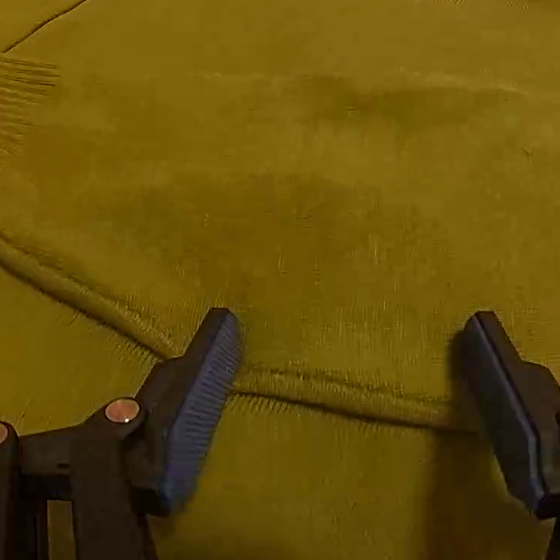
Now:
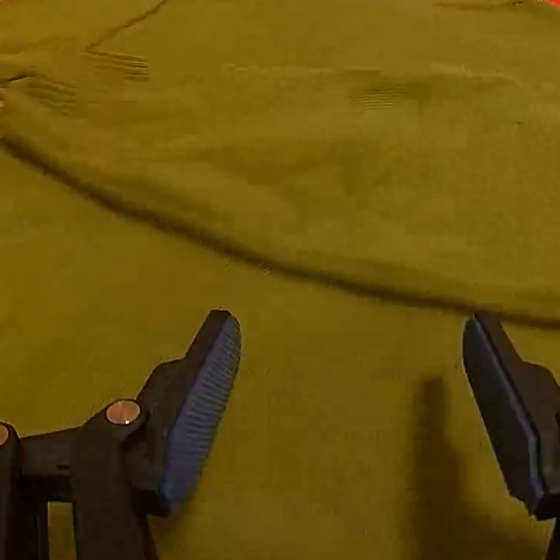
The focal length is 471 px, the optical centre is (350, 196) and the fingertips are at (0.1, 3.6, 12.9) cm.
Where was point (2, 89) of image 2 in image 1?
out of view
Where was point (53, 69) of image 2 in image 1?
out of view
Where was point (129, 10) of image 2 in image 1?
[60, 0]
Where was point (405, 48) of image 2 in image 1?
[376, 44]
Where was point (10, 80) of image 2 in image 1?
out of view
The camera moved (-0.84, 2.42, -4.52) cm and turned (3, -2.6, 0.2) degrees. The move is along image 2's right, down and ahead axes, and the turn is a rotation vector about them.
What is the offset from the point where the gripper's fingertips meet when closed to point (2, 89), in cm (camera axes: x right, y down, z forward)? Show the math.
In image 1: out of view, so can't triangulate
Depth ≈ 19.7 cm
Right of the camera ≈ -18.7 cm
Down from the camera ≈ -5.8 cm
Offset = (right, down, depth) − fingertips = (-18.7, -5.8, 19.7) − (0.1, 3.6, 12.9) = (-18.8, -9.4, 6.8) cm
Between the fingers? no
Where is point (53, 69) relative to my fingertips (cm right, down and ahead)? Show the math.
In image 1: out of view, so can't triangulate
Depth ≈ 20.9 cm
Right of the camera ≈ -15.9 cm
Down from the camera ≈ -6.8 cm
Offset = (right, down, depth) − fingertips = (-15.9, -6.8, 20.9) − (0.1, 3.6, 12.9) = (-16.0, -10.4, 8.0) cm
Between the fingers? no
